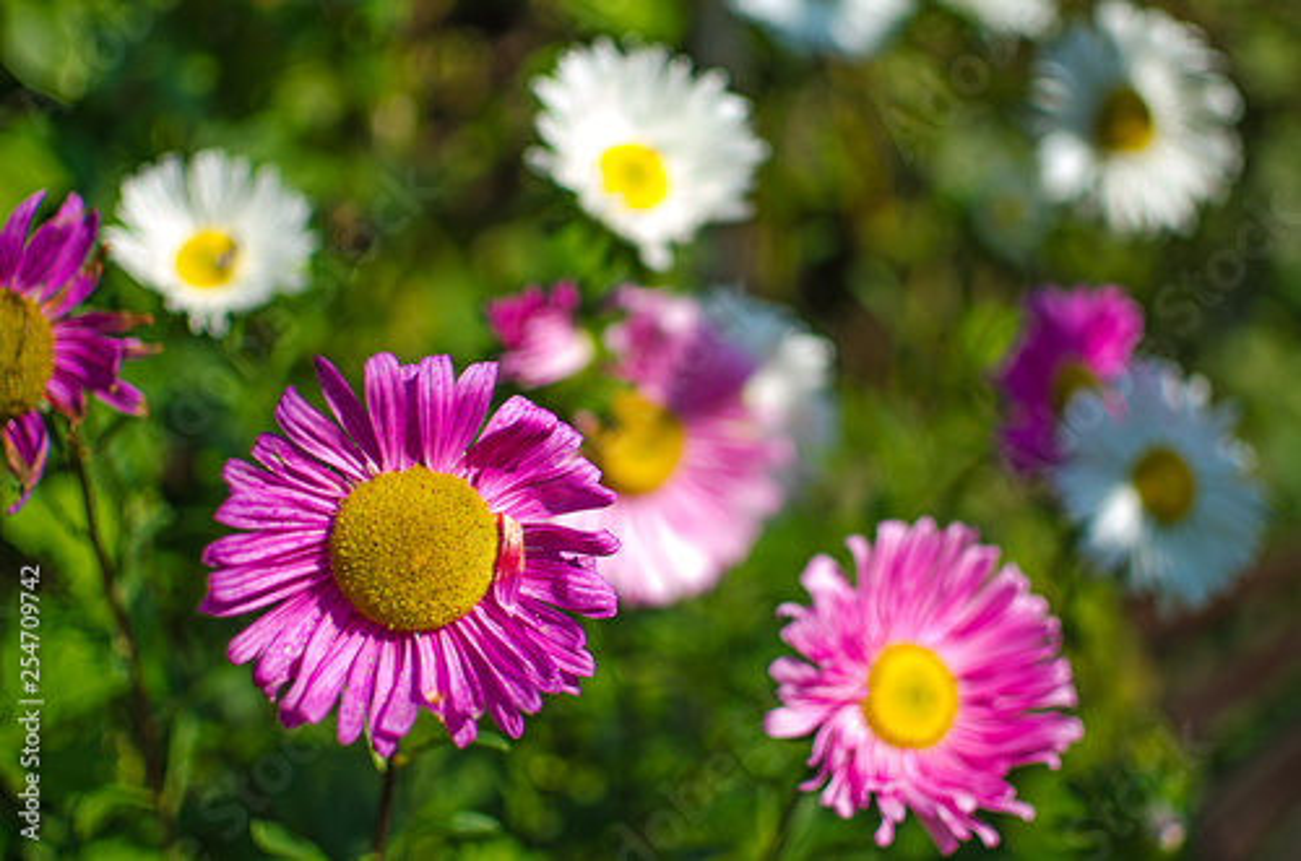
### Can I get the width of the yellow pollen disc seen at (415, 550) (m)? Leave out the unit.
0.023

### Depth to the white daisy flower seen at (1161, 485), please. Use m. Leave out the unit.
0.422

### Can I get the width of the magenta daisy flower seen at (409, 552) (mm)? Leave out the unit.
58

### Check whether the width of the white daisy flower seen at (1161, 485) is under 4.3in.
yes

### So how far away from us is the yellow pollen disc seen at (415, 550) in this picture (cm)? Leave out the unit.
28.4

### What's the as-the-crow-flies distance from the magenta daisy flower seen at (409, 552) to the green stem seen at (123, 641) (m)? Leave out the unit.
0.084

